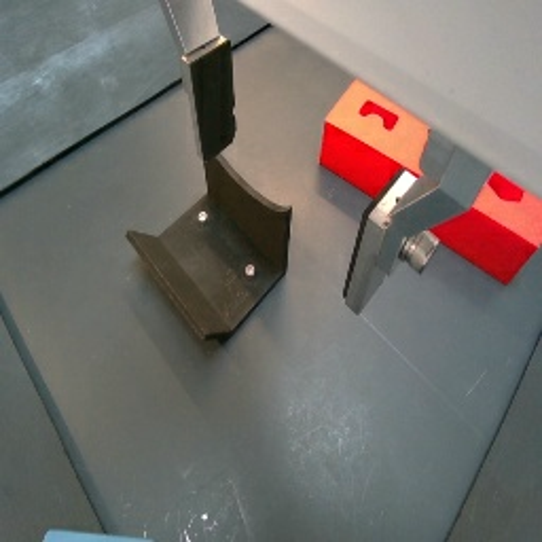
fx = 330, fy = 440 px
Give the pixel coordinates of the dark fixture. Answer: column 212, row 265
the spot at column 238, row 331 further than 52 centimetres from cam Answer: No.
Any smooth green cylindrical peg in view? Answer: No.
